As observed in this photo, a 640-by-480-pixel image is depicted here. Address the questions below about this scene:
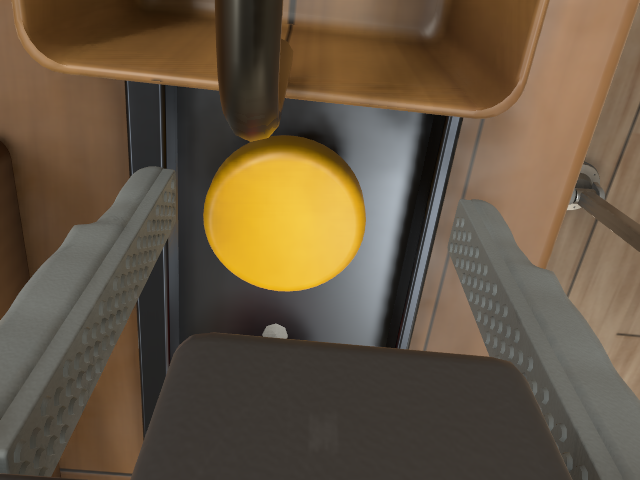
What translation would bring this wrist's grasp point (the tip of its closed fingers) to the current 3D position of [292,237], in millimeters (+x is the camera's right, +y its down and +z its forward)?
(-8, 8, 21)

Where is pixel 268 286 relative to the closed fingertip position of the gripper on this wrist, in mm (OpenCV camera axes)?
(-17, 25, 31)

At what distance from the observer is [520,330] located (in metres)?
0.115

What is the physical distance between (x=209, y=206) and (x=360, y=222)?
0.049 meters

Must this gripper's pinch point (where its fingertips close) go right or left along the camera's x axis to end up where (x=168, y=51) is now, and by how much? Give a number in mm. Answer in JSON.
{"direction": "left", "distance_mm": 40}

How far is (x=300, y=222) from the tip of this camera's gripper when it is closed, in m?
0.020

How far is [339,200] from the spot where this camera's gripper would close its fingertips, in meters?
0.017

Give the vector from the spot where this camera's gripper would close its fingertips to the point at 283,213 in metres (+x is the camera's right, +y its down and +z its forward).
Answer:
(-0.011, 0.000, 0.017)

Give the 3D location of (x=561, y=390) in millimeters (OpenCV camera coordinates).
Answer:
(41, 26, 98)

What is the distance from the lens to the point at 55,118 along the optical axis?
0.233 meters

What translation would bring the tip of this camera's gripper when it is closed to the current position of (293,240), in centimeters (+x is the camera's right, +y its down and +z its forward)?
(-0.8, 0.9, 2.2)

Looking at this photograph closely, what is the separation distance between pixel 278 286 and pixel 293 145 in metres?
0.050

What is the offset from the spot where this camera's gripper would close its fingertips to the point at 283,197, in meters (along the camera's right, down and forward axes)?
(-0.010, -0.005, 0.015)

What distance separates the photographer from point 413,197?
0.222m

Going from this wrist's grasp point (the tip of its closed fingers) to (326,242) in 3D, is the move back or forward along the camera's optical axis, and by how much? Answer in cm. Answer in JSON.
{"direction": "forward", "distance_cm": 2.2}

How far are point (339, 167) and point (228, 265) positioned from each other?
5.1 cm

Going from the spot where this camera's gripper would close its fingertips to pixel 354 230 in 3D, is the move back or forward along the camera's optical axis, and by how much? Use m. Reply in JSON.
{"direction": "forward", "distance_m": 0.020}

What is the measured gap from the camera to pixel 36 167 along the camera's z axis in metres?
0.243

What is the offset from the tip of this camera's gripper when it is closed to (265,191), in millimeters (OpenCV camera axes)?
(-16, -6, 14)

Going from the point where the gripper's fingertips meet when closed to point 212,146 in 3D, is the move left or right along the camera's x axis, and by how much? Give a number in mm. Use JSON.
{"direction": "left", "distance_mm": 39}
